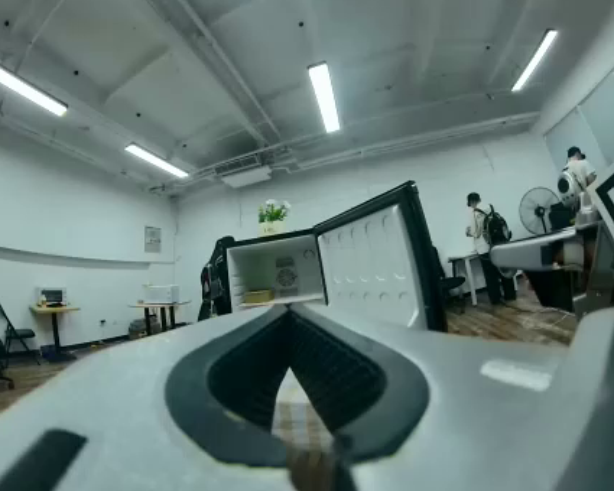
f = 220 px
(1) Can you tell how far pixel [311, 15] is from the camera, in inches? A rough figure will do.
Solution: approx. 62 in
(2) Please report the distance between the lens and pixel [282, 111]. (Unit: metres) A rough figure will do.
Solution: approx. 3.09 m
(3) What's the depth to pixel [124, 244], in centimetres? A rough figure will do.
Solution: approx. 328 cm
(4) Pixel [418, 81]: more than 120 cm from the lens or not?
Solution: yes
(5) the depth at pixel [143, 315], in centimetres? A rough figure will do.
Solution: approx. 359 cm
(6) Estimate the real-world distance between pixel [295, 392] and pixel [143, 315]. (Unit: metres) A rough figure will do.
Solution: approx. 4.42 m
